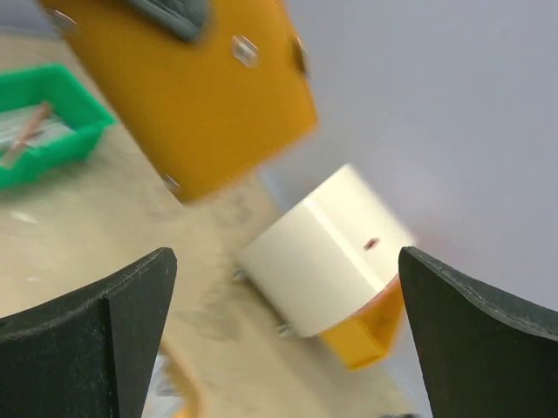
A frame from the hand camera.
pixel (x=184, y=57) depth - 13.7 cm
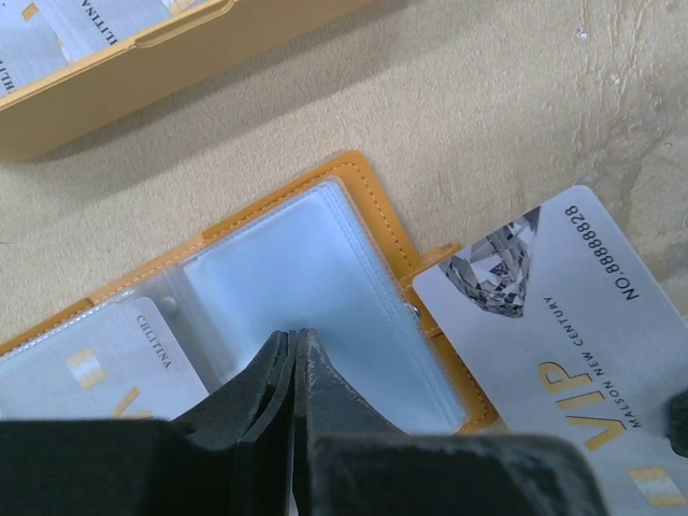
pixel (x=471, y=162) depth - 15.9 cm
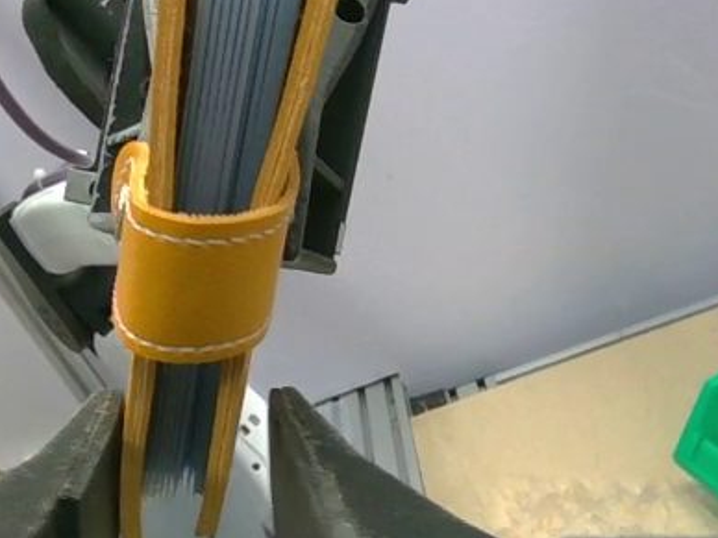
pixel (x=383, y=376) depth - 88.4 cm
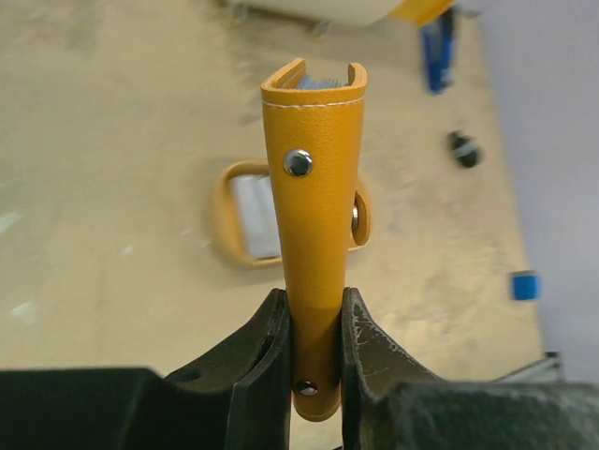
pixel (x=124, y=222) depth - 37.1 cm
